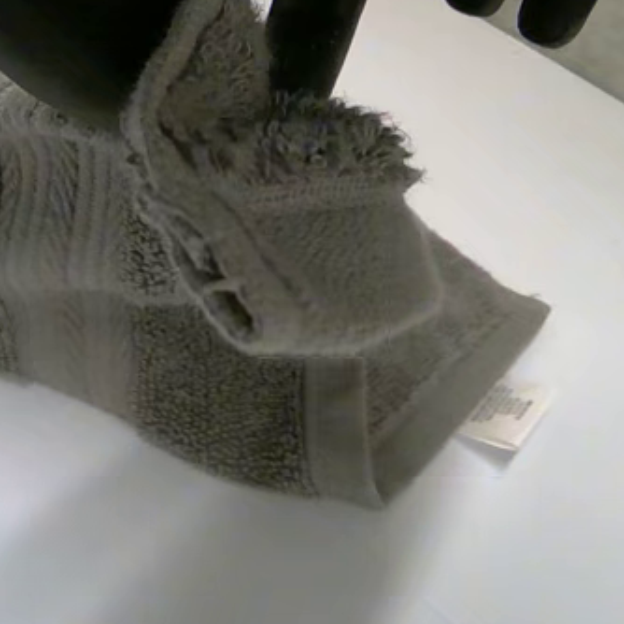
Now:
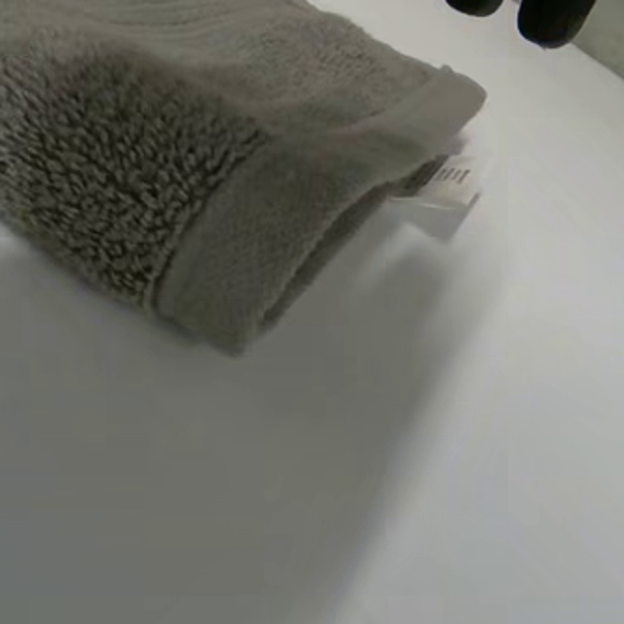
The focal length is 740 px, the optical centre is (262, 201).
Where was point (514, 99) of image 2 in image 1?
[541, 154]
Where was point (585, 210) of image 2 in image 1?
[606, 251]
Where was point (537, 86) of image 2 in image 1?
[561, 137]
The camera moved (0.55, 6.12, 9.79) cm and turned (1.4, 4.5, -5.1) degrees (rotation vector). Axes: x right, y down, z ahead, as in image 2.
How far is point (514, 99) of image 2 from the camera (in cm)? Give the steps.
Match in image 1: (541, 154)
Lens distortion: small
Corrected for the turn = (541, 154) rotated by (-1.4, -4.5, 5.1) degrees = (478, 195)
Shift in y = 195 - 99 = 96 px
Pixels from centre = 195 - 201 = -6 px
Depth = (focal length × move down - pixels from centre × move ahead) / shift = (740 × 6.12 - (-6) × 9.79) / 96 = (4528.8 - (-58.74)) / 96 = 4587.54 / 96 = 47.8 cm
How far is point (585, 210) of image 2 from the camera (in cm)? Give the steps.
Match in image 1: (606, 251)
Lens distortion: small
Corrected for the turn = (606, 251) rotated by (-1.4, -4.5, 5.1) degrees = (532, 294)
Shift in y = 294 - 210 = 84 px
Pixels from centre = 294 - 201 = 93 px
Depth = (focal length × move down - pixels from centre × move ahead) / shift = (740 × 6.12 - 93 × 9.79) / 84 = (4528.8 - 910.47) / 84 = 3618.33 / 84 = 43.1 cm
